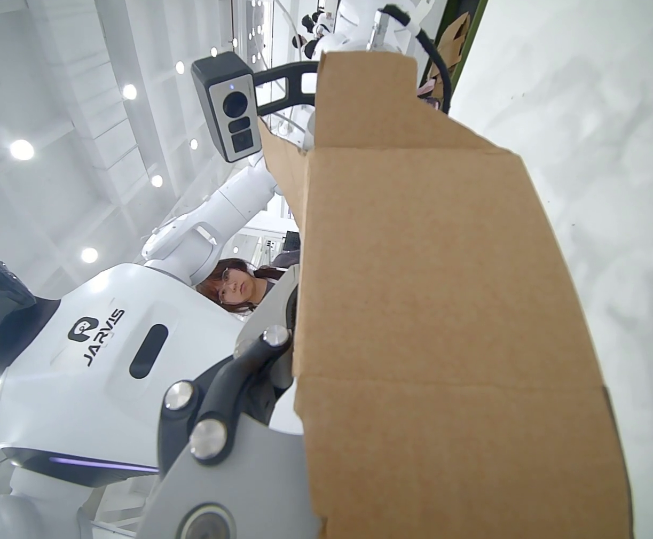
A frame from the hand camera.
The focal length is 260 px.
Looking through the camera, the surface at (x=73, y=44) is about 278.8 cm away.
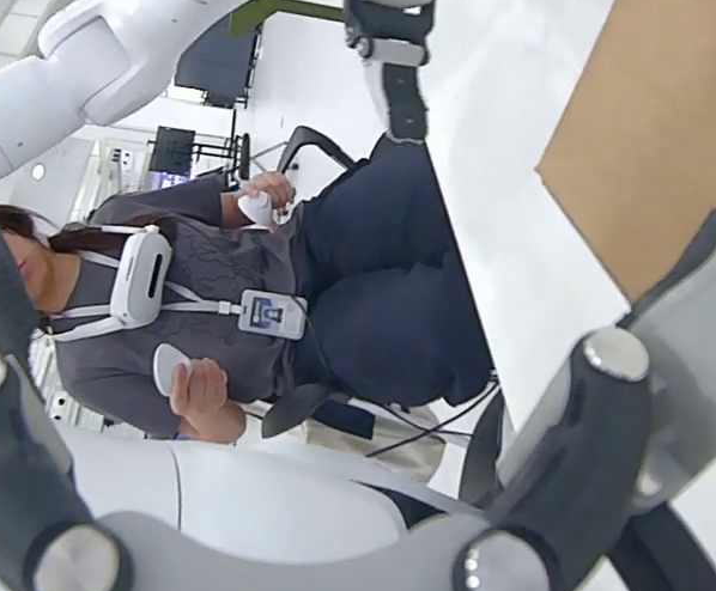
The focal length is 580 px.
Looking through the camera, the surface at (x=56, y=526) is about 6.6 cm away.
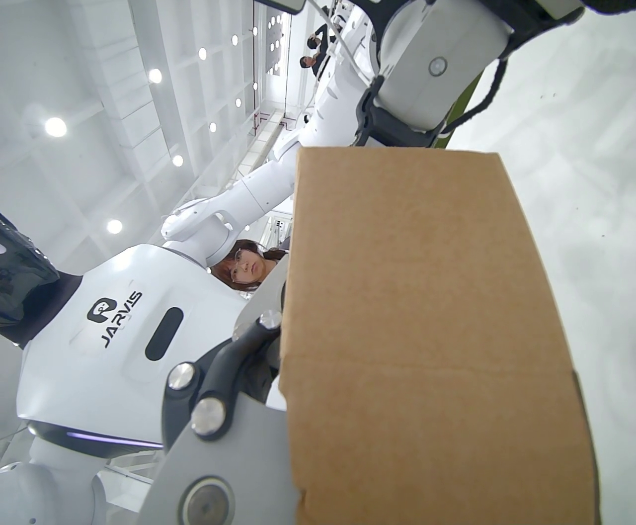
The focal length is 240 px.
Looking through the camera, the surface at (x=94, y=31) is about 290.2 cm away.
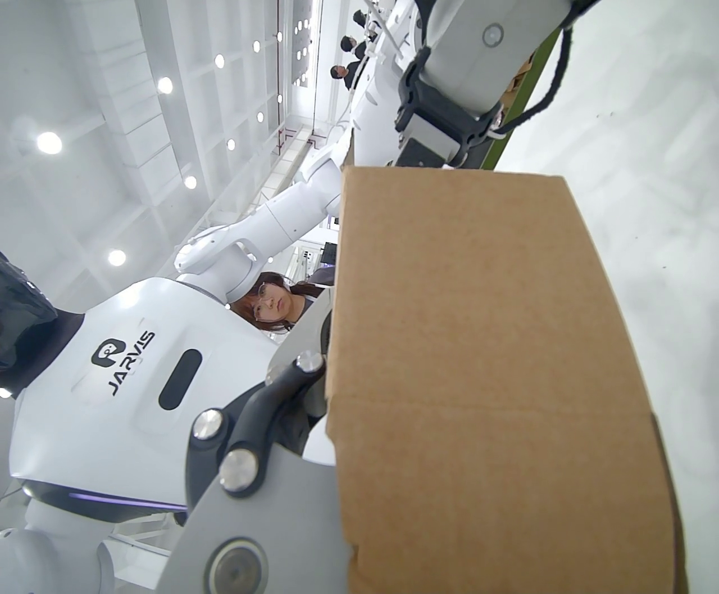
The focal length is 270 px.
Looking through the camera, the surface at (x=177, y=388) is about 29.4 cm away.
